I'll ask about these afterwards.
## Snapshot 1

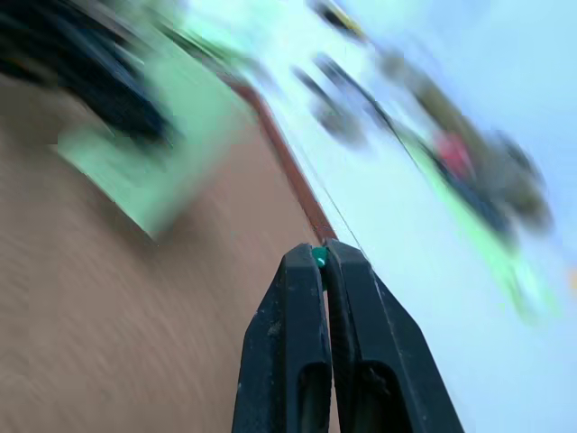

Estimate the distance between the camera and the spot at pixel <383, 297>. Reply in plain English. Roughly 72 mm.
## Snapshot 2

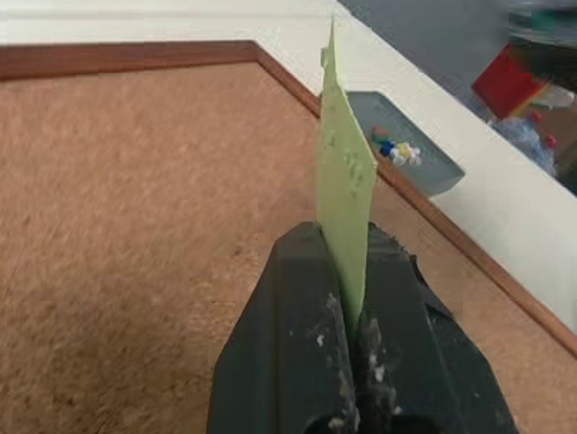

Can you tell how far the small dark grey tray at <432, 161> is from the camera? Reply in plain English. Its depth is about 406 mm.
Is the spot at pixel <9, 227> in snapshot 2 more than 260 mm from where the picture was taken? No.
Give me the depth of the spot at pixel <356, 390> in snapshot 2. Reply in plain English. It's roughly 62 mm from the lens.
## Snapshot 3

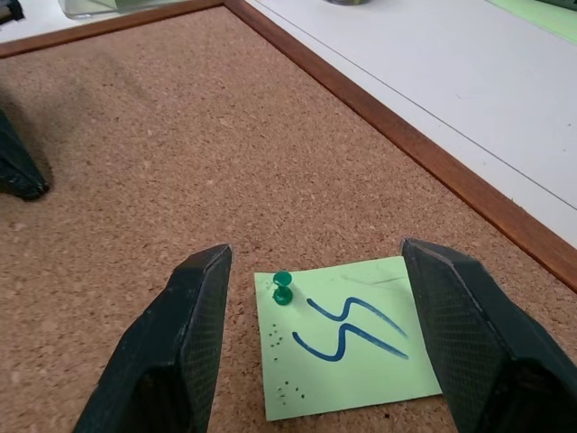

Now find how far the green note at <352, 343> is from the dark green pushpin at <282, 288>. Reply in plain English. About 32 mm, straight-line.
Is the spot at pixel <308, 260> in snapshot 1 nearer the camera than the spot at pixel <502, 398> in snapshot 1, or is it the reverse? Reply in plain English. It looks like the spot at pixel <308, 260> in snapshot 1 is nearer.
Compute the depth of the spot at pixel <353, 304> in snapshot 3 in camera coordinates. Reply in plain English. The spot at pixel <353, 304> in snapshot 3 sits about 135 mm away.
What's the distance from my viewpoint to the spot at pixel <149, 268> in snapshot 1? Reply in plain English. Depth: 184 mm.
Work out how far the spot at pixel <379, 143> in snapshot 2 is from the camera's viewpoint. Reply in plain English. Estimated at 361 mm.
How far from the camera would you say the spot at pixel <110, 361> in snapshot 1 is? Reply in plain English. 150 mm or so.
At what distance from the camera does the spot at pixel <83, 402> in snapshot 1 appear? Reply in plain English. 137 mm or so.
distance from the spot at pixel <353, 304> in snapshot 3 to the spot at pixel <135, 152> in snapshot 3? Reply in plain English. Around 132 mm.
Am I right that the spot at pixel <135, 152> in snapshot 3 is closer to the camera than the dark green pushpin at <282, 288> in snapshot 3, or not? No.
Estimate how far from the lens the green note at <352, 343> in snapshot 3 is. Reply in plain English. Around 126 mm.
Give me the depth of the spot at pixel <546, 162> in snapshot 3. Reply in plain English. The depth is 204 mm.
